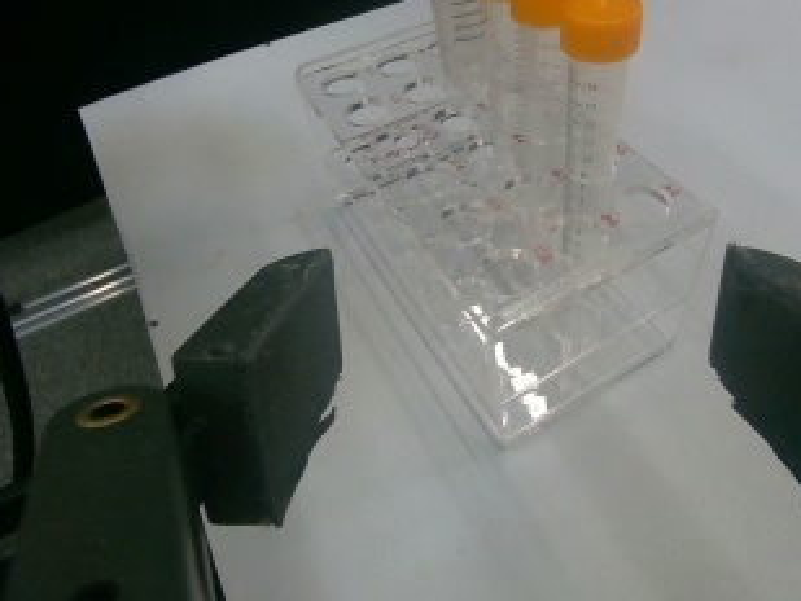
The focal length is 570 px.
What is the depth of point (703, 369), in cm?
21.3
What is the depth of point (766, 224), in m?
0.258
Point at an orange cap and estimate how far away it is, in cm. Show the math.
Pixel: (602, 11)
Opposite edges: (563, 25), (641, 25)
Span in the image = 641 − 563 = 78 px
True span ≈ 2.0 cm
Distance from the camera = focal length × true span ÷ span in the image = 570 × 2.0 ÷ 78 = 14.6 cm
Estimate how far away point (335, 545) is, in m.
0.181
